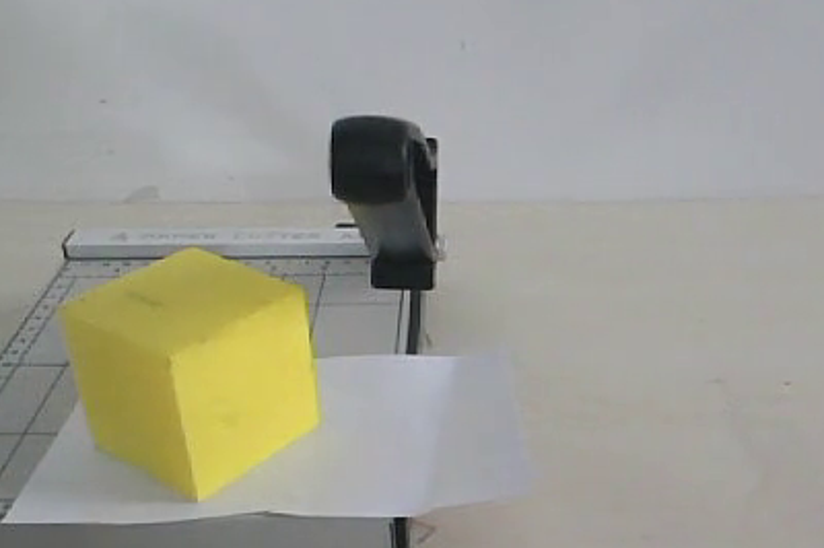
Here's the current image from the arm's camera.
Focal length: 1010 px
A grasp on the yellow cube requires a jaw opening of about 9.1 centimeters.
